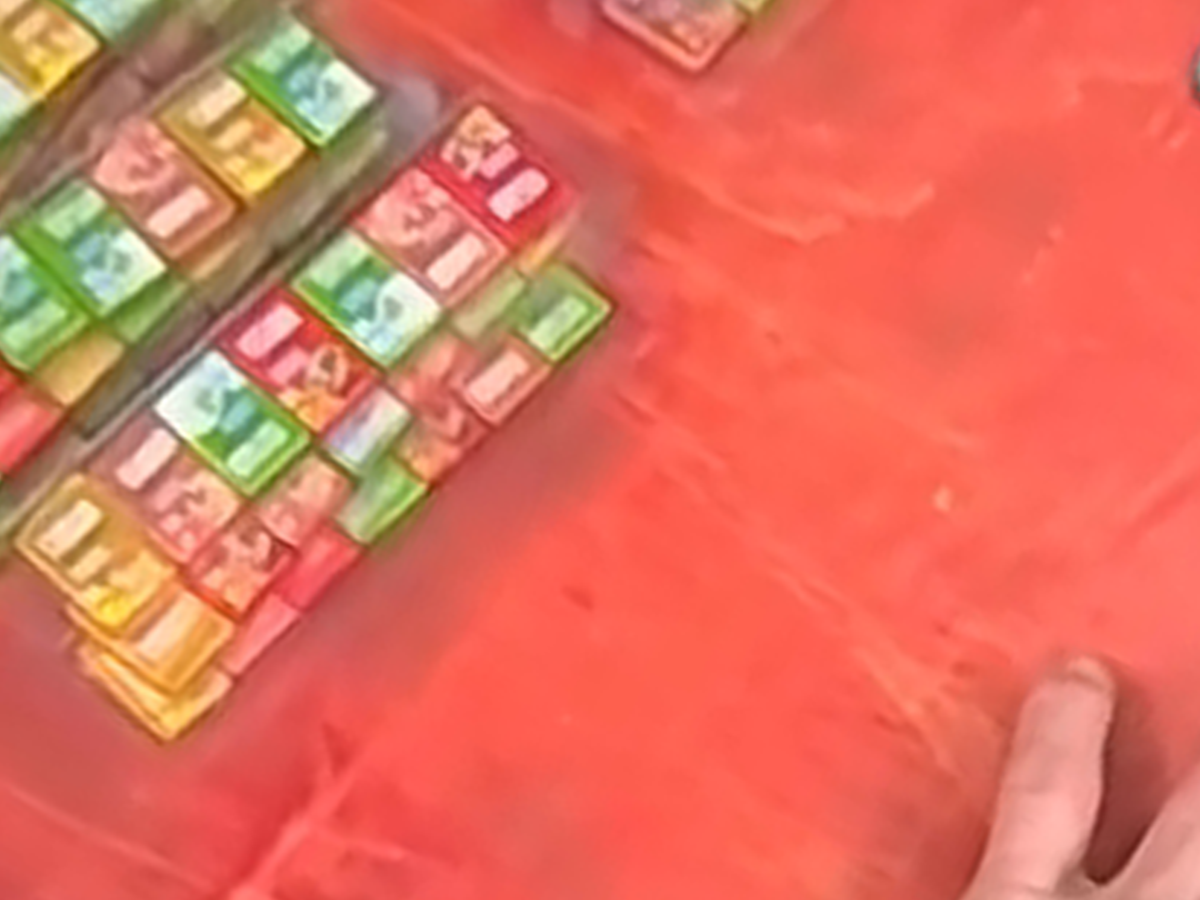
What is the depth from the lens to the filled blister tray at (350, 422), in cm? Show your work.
Edge pixels: (78, 662), (568, 183)
Actual size across the view ≈ 12.8 cm
Size in pixels = √((568 - 78)² + (662 - 183)²) = 685 px
Focal length ≈ 2300 px
Depth = focal length · actual size / size in pixels = 2300 · 12.8 / 685 = 43.0 cm
